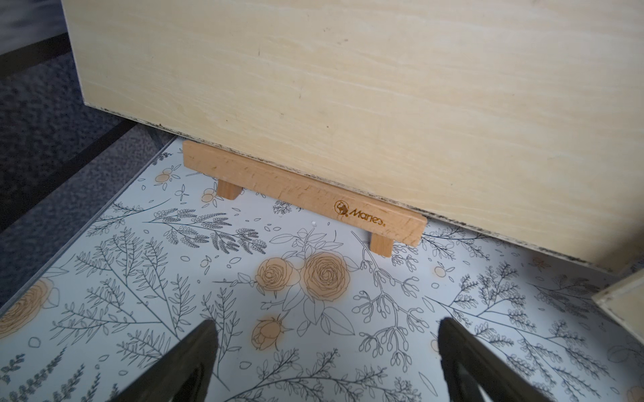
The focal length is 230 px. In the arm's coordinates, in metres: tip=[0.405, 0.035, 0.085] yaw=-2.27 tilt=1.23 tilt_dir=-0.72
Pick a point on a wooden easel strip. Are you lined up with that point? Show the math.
Wooden easel strip: pixel (390, 221)
Going straight down, the gripper lands at: (319, 363)
Offset right in the picture ≈ 0.046 m
Offset up in the picture ≈ 0.067 m
Picture right, in the arm's axes = (cos(yaw), sin(yaw)) = (cos(-2.27), sin(-2.27)) = (-0.644, -0.765)
Picture up, in the arm's axes = (-sin(yaw), cos(yaw)) = (0.765, -0.644)
Move = offset right × picture right + offset up × picture up = 0.046 × (-0.644, -0.765) + 0.067 × (0.765, -0.644) = (0.022, -0.078) m
New position = tip + move = (0.405, 0.035) + (0.022, -0.078) = (0.427, -0.043) m
Length of the move = √(0.022² + (-0.078)²) = 0.081 m
Lined up (within 0.02 m)? 0.081 ≥ 0.02, so no
